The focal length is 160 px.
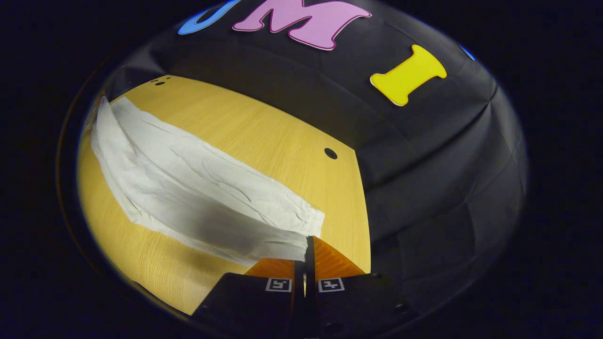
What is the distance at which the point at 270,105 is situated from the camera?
527 millimetres

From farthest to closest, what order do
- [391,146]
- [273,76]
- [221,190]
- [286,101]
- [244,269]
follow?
[391,146] > [286,101] > [273,76] > [221,190] > [244,269]

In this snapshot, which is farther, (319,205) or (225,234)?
(319,205)

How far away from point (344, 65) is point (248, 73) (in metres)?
0.320

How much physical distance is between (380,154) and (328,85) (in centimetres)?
43.7

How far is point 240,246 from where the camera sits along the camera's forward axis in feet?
0.609

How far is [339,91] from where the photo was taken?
42.3 centimetres

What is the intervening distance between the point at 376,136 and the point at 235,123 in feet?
1.791

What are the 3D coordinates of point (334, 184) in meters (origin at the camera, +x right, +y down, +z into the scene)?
(0.091, 0.036, 0.416)

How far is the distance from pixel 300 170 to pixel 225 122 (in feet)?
0.858

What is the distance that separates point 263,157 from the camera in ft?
1.150

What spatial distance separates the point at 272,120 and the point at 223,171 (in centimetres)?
30.4

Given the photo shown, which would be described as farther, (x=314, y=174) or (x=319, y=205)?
(x=314, y=174)

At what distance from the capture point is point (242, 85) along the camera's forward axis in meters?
0.440

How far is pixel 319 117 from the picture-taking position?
542mm

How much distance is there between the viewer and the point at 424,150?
1.738 ft

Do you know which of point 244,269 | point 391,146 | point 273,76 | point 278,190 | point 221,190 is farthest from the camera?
point 391,146

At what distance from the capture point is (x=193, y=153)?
0.802 feet

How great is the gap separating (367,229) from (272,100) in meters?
0.577

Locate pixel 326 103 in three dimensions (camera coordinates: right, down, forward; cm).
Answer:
(8.5, -28.1, 47.8)

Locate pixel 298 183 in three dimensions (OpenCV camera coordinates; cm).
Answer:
(-0.9, 2.6, 34.9)

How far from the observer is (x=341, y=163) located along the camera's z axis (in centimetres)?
51.8

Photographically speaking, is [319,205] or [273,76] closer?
[319,205]
